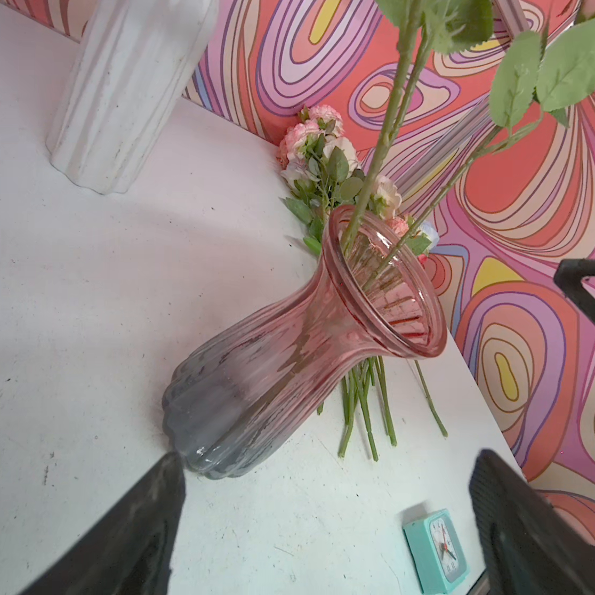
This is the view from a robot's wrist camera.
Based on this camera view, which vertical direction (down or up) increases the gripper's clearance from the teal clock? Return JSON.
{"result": "up"}
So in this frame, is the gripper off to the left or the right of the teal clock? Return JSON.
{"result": "left"}
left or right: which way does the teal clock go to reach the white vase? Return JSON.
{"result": "left"}
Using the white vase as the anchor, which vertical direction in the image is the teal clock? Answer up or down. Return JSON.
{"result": "down"}
